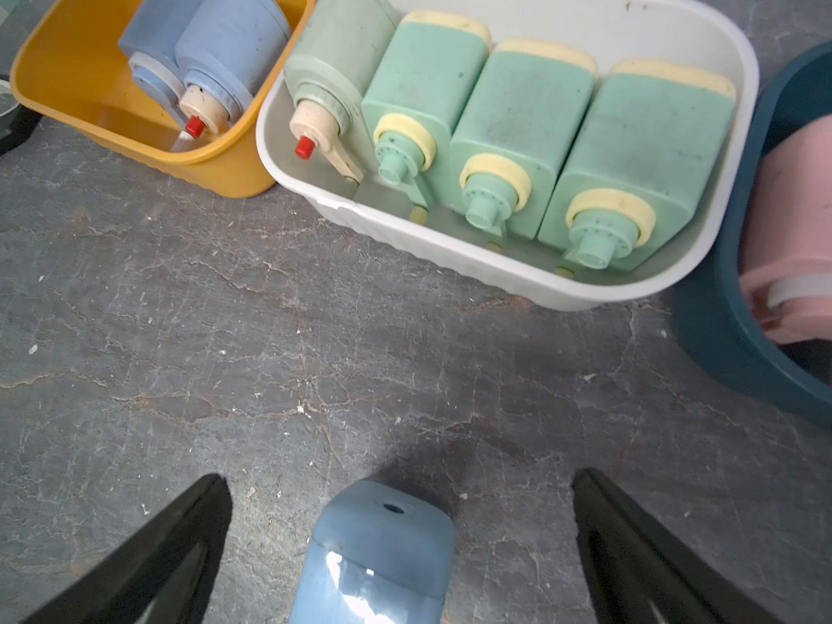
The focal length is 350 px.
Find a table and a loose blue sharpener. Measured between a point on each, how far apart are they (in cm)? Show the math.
Table: pixel (284, 351), depth ~ 24.1 cm
Loose blue sharpener: pixel (380, 550), depth ~ 12.6 cm
Gap across the image ~ 8.9 cm
Depth gap = 24.1 - 12.6 = 11.5 cm
Total distance = sqrt(gap across the image**2 + depth gap**2) = sqrt(8.9**2 + 11.5**2) = 14.5 cm
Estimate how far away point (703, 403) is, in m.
0.19
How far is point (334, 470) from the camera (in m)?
0.21
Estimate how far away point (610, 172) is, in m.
0.15
